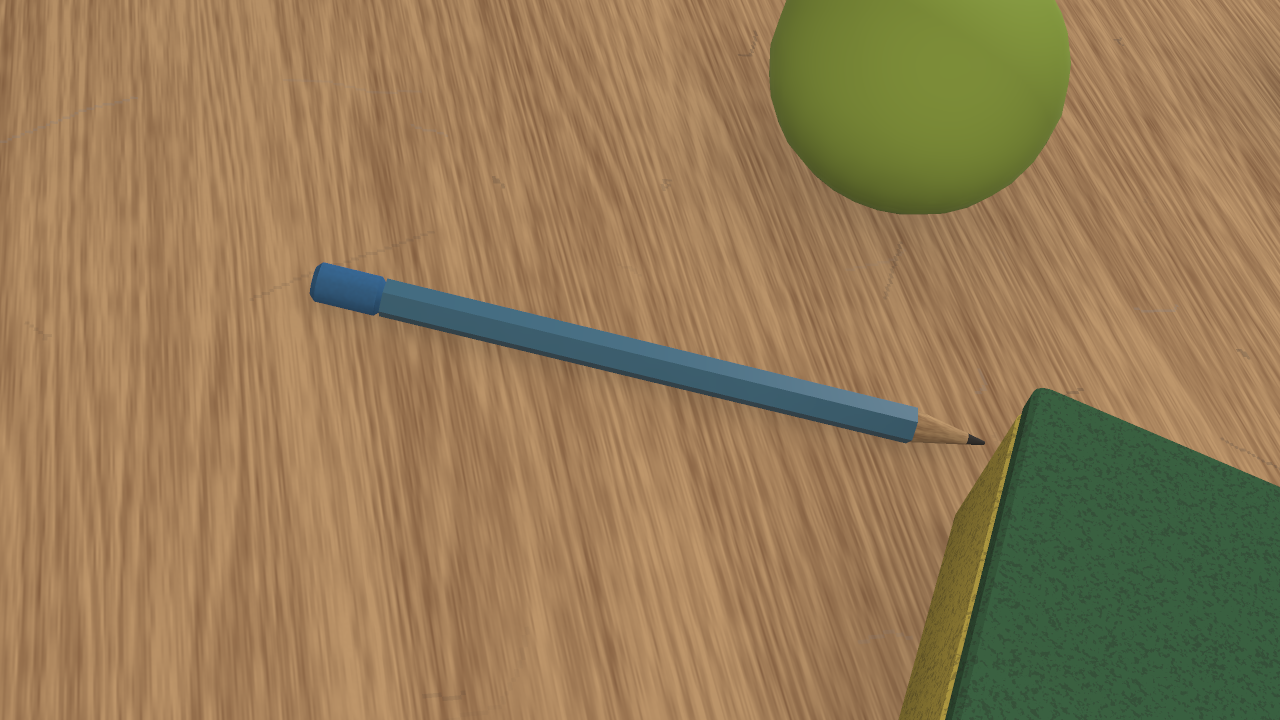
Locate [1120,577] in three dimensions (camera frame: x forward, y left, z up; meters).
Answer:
(0.240, -0.075, -0.034)

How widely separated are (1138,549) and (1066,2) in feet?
0.761

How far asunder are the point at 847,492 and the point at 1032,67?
3.80 inches

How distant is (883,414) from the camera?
29.7 cm

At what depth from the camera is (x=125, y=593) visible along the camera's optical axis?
0.243 m

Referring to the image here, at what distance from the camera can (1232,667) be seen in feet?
0.763

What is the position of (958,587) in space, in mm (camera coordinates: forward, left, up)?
(255, -53, -38)

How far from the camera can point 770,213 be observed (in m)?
0.341

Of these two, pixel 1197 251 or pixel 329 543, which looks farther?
pixel 1197 251

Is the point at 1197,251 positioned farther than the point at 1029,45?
Yes

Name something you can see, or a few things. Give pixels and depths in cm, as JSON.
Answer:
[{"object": "pencil", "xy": [628, 356], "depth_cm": 29.3}]

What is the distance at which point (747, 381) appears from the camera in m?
0.294

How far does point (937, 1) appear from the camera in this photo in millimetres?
307

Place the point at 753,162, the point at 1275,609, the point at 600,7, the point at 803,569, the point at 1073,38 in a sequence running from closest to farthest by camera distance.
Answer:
the point at 1275,609 → the point at 803,569 → the point at 753,162 → the point at 600,7 → the point at 1073,38

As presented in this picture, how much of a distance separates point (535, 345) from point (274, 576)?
2.72 inches

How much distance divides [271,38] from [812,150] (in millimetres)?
124

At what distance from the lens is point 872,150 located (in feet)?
1.038

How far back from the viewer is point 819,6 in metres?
0.318
